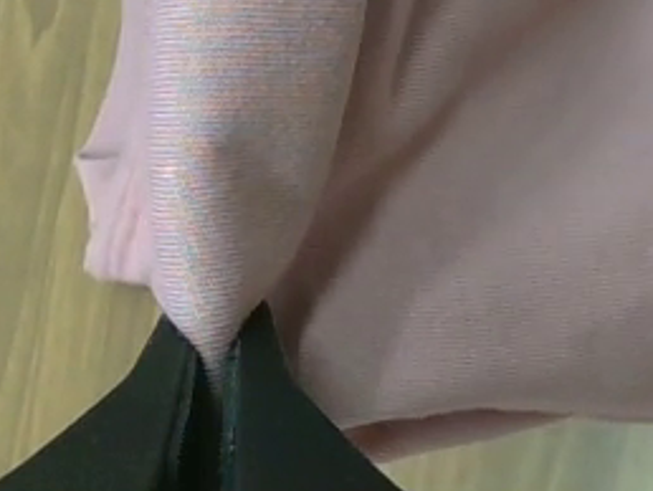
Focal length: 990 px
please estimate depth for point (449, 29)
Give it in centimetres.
14.8 centimetres.

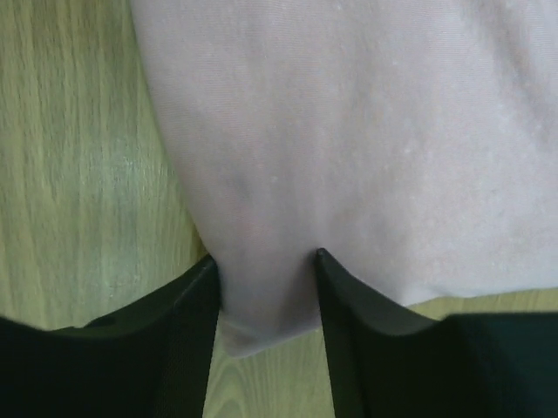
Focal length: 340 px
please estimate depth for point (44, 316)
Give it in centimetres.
14.5 centimetres.

